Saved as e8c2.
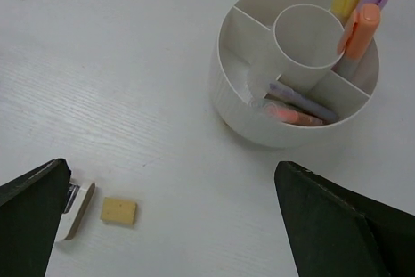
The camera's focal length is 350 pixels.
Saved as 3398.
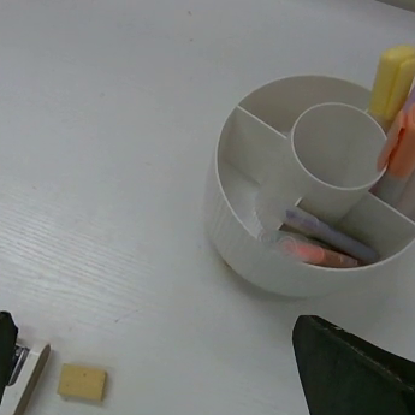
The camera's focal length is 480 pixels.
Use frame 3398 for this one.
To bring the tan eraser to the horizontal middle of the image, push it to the right.
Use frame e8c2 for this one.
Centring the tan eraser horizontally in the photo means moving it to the right.
